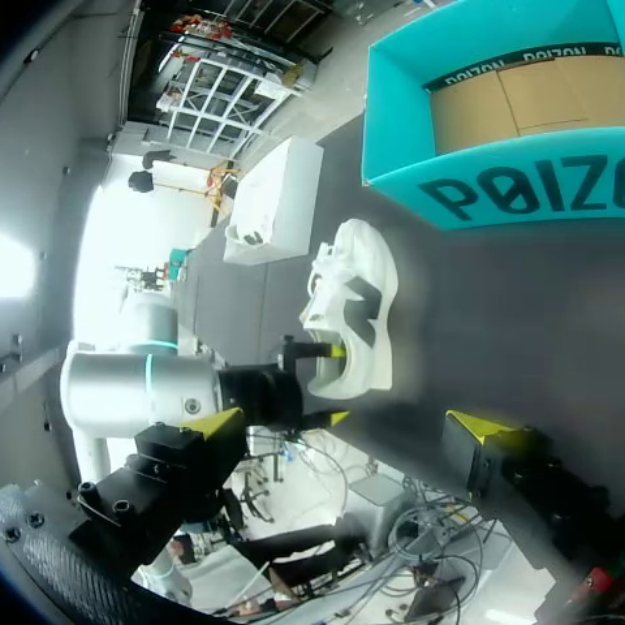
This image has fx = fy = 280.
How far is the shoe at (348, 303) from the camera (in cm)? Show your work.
Real size ≈ 28.0 cm
Endpoints: (343, 398), (353, 219)
Size in pixels = √((353 − 343)² + (398 − 219)²) = 179 px
Distance = focal length × real size ÷ size in pixels = 280 × 28.0 ÷ 179 = 43.8 cm
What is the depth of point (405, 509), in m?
1.03
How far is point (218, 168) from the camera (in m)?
4.29
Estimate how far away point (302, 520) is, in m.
1.94
